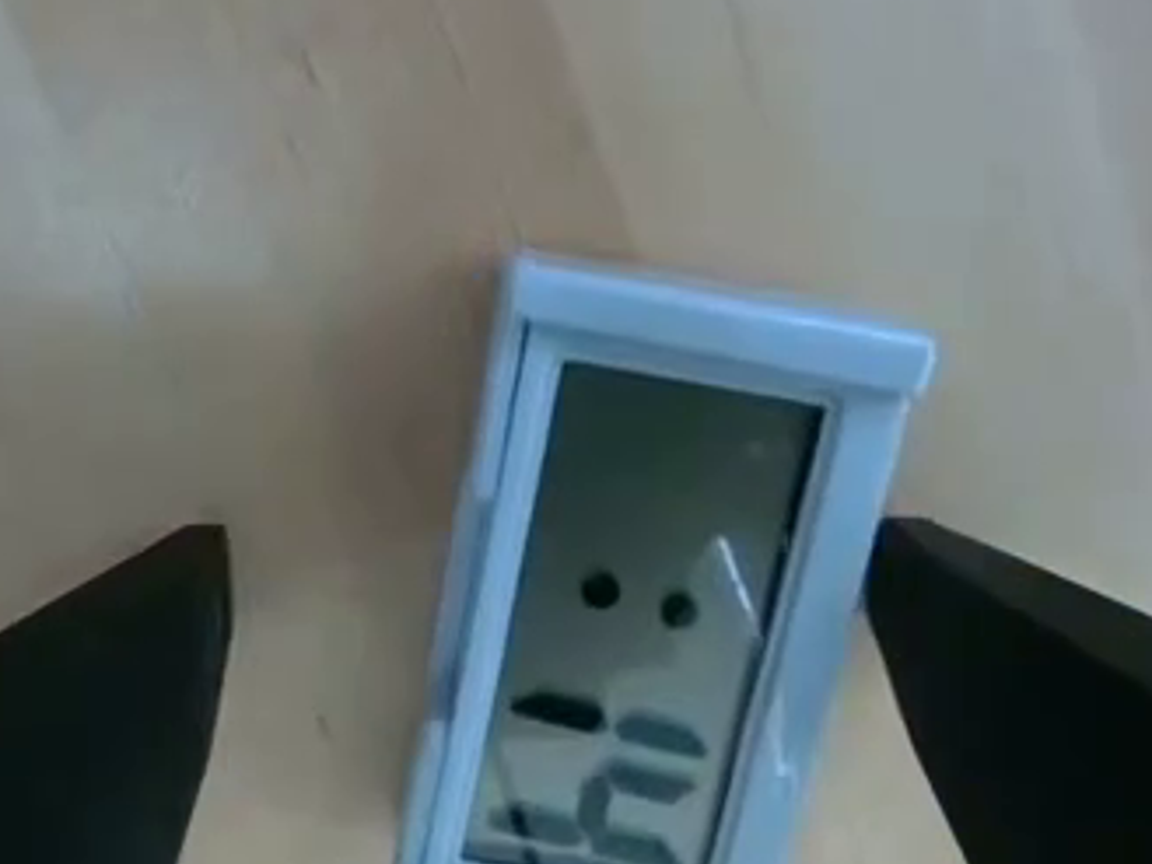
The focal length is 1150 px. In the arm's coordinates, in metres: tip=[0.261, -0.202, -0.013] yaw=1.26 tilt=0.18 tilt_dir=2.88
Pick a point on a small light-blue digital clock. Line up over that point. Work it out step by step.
Small light-blue digital clock: at (663, 620)
Spot straight below the gripper: (584, 581)
Offset right in the picture ~ 0.007 m
Offset up in the picture ~ -0.001 m
Picture right, in the arm's axes = (cos(yaw), sin(yaw)) = (cos(1.26), sin(1.26)) = (0.306, 0.952)
Picture up, in the arm's axes = (-sin(yaw), cos(yaw)) = (-0.952, 0.306)
Move = offset right * picture right + offset up * picture up = 0.007 * (0.306, 0.952) + (-0.001) * (-0.952, 0.306) = (0.003, 0.006) m
Target = tip + move = (0.261, -0.202) + (0.003, 0.006) = (0.264, -0.196) m
Length of the move = sqrt(0.003**2 + 0.006**2) = 0.007 m
Lined up before moving (within 0.02 m)? 0.007 < 0.02, so yes
